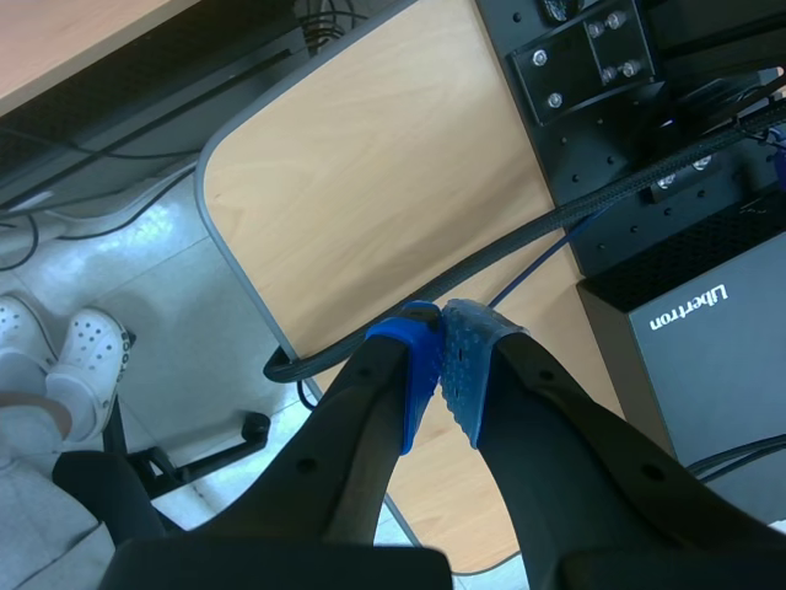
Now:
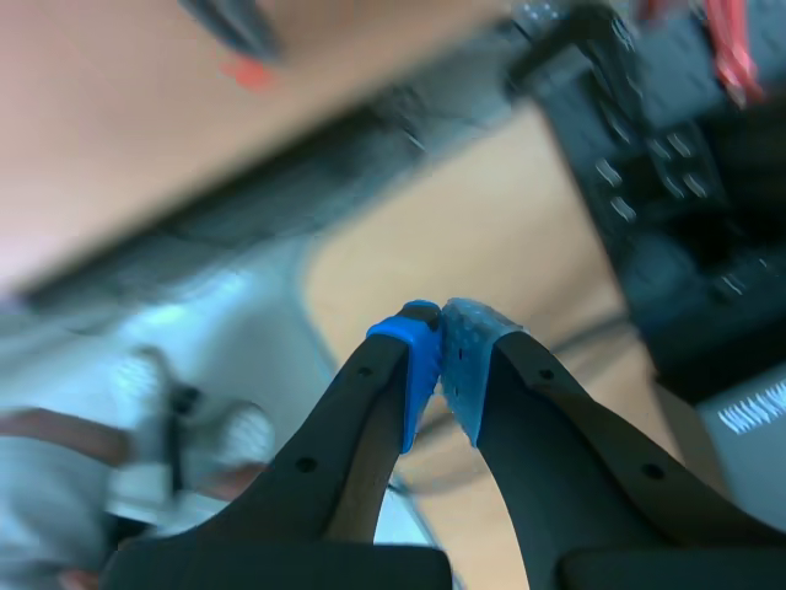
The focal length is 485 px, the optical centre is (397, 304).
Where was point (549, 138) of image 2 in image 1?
[469, 10]
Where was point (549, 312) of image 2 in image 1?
[471, 214]
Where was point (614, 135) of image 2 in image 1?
[542, 9]
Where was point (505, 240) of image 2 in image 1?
[422, 132]
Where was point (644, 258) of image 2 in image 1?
[571, 152]
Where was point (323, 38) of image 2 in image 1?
out of view
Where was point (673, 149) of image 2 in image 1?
[603, 22]
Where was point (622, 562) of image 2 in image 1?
on the gripper
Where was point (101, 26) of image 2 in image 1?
out of view
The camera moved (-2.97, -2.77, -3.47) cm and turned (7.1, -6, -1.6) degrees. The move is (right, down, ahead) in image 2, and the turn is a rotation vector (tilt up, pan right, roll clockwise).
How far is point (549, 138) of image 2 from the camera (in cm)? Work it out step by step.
Same point in image 1: (469, 10)
Lens distortion: small
With the camera's turn undone = (469, 10) rotated by (-7.1, 6, 1.6) degrees = (523, 84)
Parallax in y = 84 - 138 = -54 px
Pixels from centre = 84 - 304 = -220 px
Depth = (focal length * move down - pixels from centre * move ahead) / parallax = (485 * (-2.77) - (-220) * (-3.47)) / (-54) = (-1343.45 - 763.4) / (-54) = -2106.85 / (-54) = 39.0 cm
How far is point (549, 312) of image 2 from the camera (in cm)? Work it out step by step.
Same point in image 1: (471, 214)
Lens distortion: small
With the camera's turn undone = (471, 214) rotated by (-7.1, 6, 1.6) degrees = (524, 277)
Parallax in y = 277 - 312 = -35 px
Pixels from centre = 277 - 304 = -27 px
Depth = (focal length * move down - pixels from centre * move ahead) / parallax = (485 * (-2.77) - (-27) * (-3.47)) / (-35) = (-1343.45 - 93.69) / (-35) = -1437.14 / (-35) = 41.1 cm
